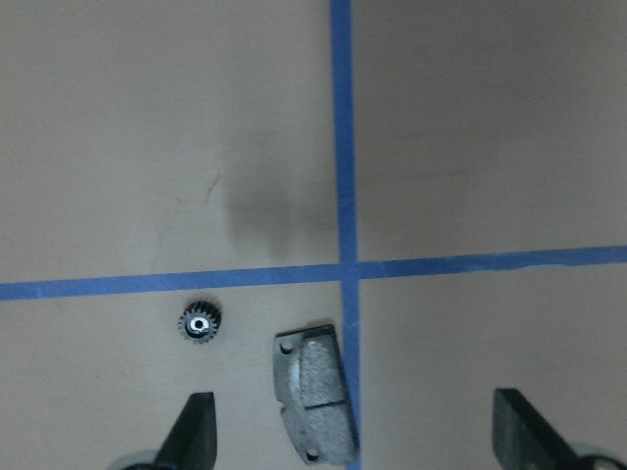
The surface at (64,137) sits 0.227m from the camera.
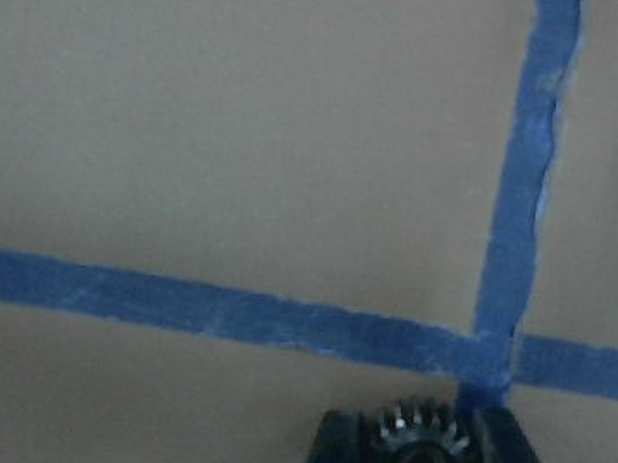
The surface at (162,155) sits 0.148m from the camera.
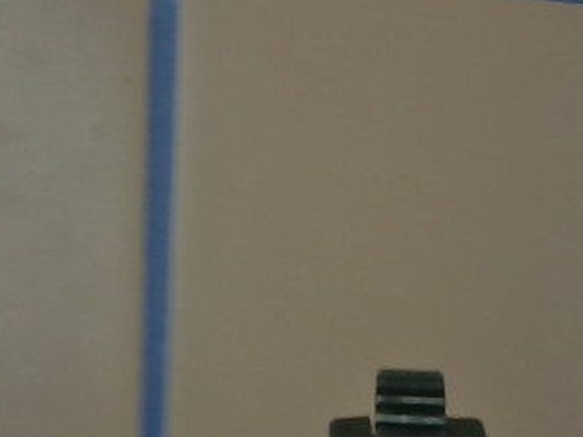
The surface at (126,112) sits 0.292m from the camera.
